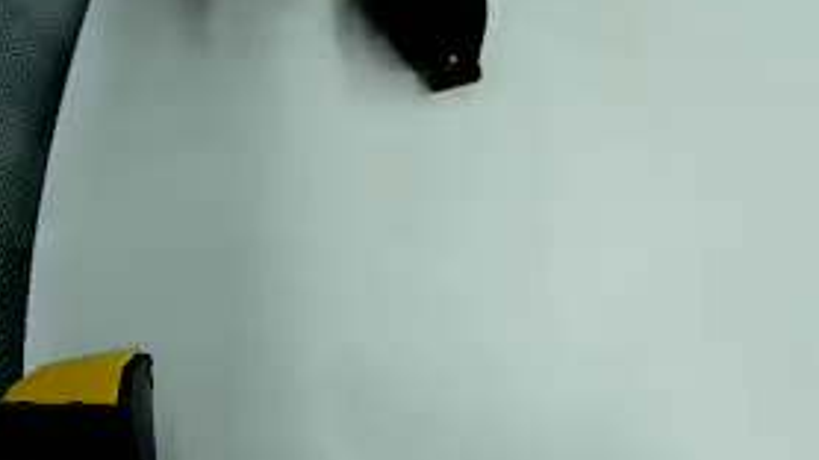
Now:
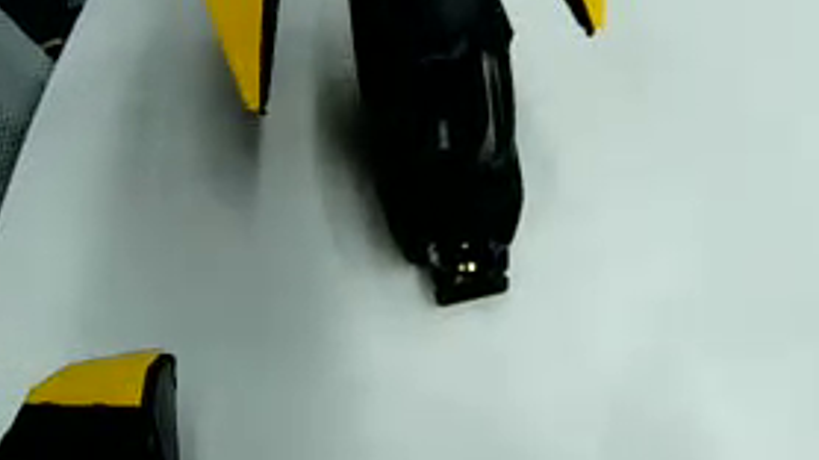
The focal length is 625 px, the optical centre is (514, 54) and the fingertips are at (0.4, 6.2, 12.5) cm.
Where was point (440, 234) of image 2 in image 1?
[430, 40]
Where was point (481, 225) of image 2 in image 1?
[463, 24]
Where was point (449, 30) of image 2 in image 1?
out of view
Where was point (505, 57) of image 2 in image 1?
out of view
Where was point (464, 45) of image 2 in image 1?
out of view
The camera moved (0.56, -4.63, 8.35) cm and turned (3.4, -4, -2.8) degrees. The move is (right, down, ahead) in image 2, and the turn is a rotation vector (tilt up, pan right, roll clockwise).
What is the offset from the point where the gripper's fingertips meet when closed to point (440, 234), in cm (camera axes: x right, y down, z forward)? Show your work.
In image 1: (430, 40)
Lens distortion: small
Without the rotation = (430, 40) rotated by (-3.4, 4, 2.8) degrees = (474, 74)
Shift in y = 74 - 234 = -160 px
Pixels from centre = 74 - 54 = 20 px
Depth = (focal length * move down - pixels from centre * move ahead) / shift = (625 * (-4.63) - 20 * 8.35) / (-160) = (-2893.75 - 167) / (-160) = -3060.75 / (-160) = 19.1 cm
Right of the camera: about -2.3 cm
Down from the camera: about 5.7 cm
Offset = (right, down, depth) - fingertips = (-2.3, 5.7, 19.1) - (0.4, 6.2, 12.5) = (-2.7, -0.5, 6.6) cm
Is that point where the fingertips would close? no
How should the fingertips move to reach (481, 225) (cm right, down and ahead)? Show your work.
In image 1: (463, 24)
Lens distortion: small
Without the rotation = (463, 24) rotated by (-3.4, 4, 2.8) degrees = (507, 60)
Shift in y = 60 - 225 = -165 px
Pixels from centre = 60 - 54 = 6 px
Depth = (focal length * move down - pixels from centre * move ahead) / shift = (625 * (-4.63) - 6 * 8.35) / (-165) = (-2893.75 - 50.1) / (-165) = -2943.85 / (-165) = 17.8 cm
Right of the camera = (x - centre x) * depth / focal length = (481 - 514) * 17.8 / 625 = -0.9 cm
Down from the camera = (y - centre y) * depth / focal length = (225 - 54) * 17.8 / 625 = 4.9 cm
Offset = (right, down, depth) - fingertips = (-0.9, 4.9, 17.8) - (0.4, 6.2, 12.5) = (-1.3, -1.3, 5.3) cm
Is that point where the fingertips would close? no
